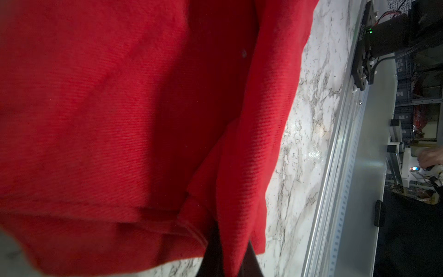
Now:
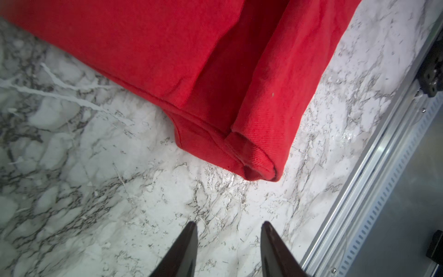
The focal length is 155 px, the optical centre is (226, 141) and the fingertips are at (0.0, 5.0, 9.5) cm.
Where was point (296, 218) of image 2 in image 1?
[284, 253]
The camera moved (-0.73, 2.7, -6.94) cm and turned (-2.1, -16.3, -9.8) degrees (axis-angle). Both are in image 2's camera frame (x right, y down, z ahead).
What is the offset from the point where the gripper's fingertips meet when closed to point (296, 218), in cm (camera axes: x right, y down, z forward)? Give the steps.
Same point in image 1: (284, 253)
Lens distortion: small
Corrected for the turn = (284, 253) rotated by (2.1, 16.3, 9.8) degrees = (315, 273)
Parallax in y = 273 - 218 = 55 px
Pixels from centre = 273 - 141 = 132 px
Depth = (focal length * move down - pixels from centre * move ahead) / parallax = (155 * 2.7 - 132 * (-6.94)) / 55 = (418.5 - (-916.08)) / 55 = 1334.58 / 55 = 24.3 cm
Right of the camera ~ 10.9 cm
Down from the camera ~ 11.3 cm
Offset = (right, down, depth) - fingertips = (10.9, 11.3, 24.3) - (0.0, 5.0, 9.5) = (10.9, 6.3, 14.8) cm
Would closing now pinch that exact spot? no
